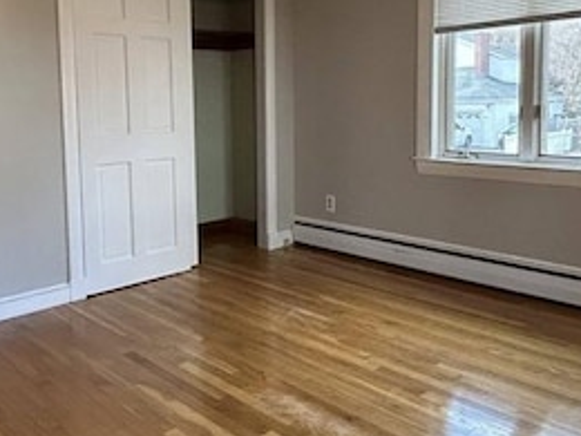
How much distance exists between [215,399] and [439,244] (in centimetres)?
218

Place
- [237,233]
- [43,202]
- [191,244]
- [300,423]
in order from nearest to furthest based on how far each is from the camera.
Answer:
[300,423], [43,202], [191,244], [237,233]

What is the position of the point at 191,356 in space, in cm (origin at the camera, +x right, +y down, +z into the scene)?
(-49, 65, 296)

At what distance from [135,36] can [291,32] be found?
1472mm

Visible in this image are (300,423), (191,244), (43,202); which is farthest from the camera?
(191,244)

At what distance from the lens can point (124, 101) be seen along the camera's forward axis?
384 cm

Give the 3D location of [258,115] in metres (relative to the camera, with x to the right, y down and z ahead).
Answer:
(-0.28, -0.87, 4.83)

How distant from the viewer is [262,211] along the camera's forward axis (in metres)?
4.99

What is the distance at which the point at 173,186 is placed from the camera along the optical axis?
14.0ft

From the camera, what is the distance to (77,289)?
373 cm

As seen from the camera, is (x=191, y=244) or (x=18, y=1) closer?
(x=18, y=1)

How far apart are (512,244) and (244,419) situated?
2.18 m

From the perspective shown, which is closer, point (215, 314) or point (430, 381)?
point (430, 381)

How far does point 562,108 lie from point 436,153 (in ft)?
2.82

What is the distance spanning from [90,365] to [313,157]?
261cm

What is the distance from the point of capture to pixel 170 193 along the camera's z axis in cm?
426

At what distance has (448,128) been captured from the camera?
13.4 ft

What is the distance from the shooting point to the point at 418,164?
4164mm

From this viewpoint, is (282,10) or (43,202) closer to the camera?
(43,202)

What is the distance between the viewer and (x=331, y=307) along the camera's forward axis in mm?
3623

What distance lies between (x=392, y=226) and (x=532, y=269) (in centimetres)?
104

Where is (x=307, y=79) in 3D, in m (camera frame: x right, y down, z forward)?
(0.13, -1.16, 4.81)

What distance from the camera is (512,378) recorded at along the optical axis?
8.99 feet
